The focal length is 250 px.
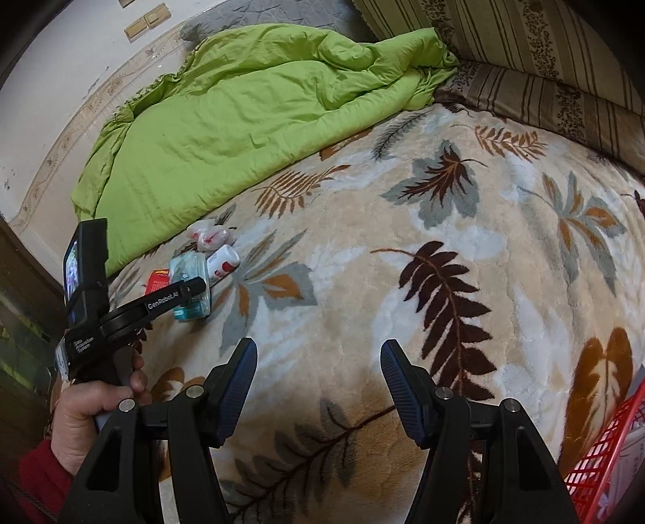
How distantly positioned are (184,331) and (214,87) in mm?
626

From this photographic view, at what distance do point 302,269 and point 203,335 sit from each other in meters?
0.129

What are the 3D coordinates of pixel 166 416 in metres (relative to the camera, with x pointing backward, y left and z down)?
(-0.057, 0.047, 0.043)

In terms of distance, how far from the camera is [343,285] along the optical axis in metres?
0.209

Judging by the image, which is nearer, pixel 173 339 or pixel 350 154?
pixel 173 339

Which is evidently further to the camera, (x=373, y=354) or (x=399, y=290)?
(x=399, y=290)

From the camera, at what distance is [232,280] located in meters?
0.279

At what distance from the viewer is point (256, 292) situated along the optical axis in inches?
9.89

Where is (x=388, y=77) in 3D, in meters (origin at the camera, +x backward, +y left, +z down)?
(-0.387, -0.152, -0.432)

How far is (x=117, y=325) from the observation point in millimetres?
126

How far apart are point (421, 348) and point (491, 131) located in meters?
0.377

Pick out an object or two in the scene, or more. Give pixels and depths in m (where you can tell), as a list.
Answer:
- bed [444, 226]: 0.204 m
- red basket [605, 456]

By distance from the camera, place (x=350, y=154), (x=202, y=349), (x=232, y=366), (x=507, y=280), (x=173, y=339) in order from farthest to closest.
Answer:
(x=350, y=154) > (x=173, y=339) > (x=202, y=349) > (x=507, y=280) > (x=232, y=366)

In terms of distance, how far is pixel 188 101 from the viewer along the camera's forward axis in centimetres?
48.5

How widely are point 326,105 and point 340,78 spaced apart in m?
0.077

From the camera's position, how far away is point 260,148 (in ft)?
1.435

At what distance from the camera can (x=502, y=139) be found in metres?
0.251

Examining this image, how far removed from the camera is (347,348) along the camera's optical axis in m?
0.170
